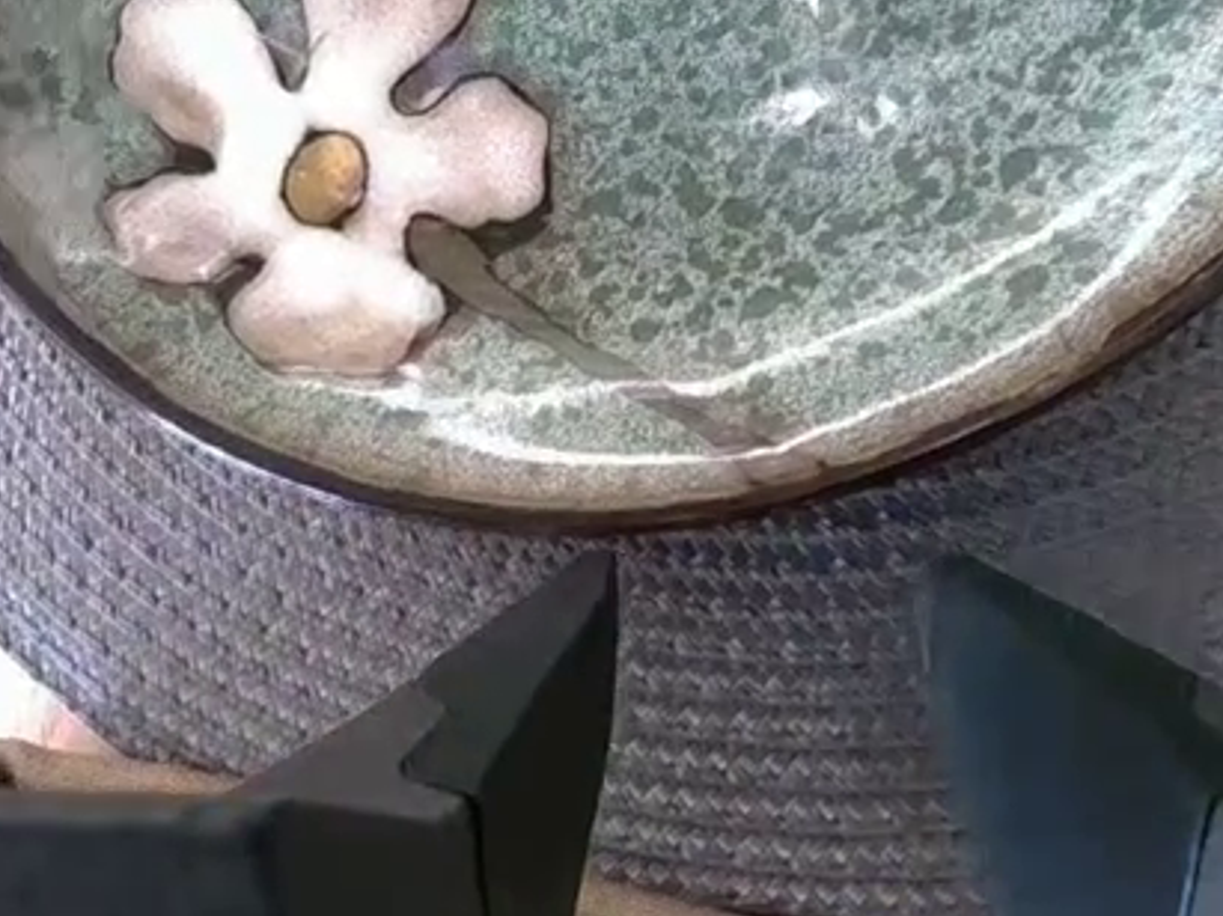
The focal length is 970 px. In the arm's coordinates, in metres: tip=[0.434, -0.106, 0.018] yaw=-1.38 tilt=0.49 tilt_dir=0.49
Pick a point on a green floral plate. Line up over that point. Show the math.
Green floral plate: at (956, 114)
Spot straight below the gripper: (784, 591)
Error right in the image ≈ 0.024 m
Error up in the image ≈ 0.063 m
Image right, in the arm's axes = (cos(yaw), sin(yaw)) = (cos(-1.38), sin(-1.38)) = (0.190, -0.982)
Image up, in the arm's axes = (-sin(yaw), cos(yaw)) = (0.982, 0.190)
Move = error right · image right + error up · image up = 0.024 · (0.190, -0.982) + 0.063 · (0.982, 0.190) = (0.066, -0.012) m
Target = tip + move = (0.434, -0.106) + (0.066, -0.012) = (0.500, -0.118) m
Length of the move = √(0.066² + (-0.012)²) = 0.067 m
Lined up before moving (within 0.02 m)? 0.067 ≥ 0.02, so no
